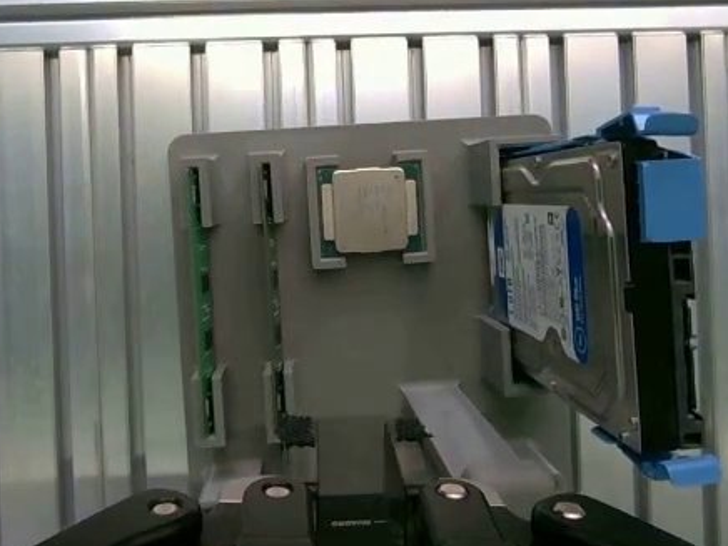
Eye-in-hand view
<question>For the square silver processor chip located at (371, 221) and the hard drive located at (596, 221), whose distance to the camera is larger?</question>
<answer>The square silver processor chip, by depth.</answer>
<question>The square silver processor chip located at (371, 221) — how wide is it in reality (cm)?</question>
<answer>Best guess: 3.9 cm.</answer>
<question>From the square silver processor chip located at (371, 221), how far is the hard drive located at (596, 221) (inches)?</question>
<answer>~5.3 in</answer>
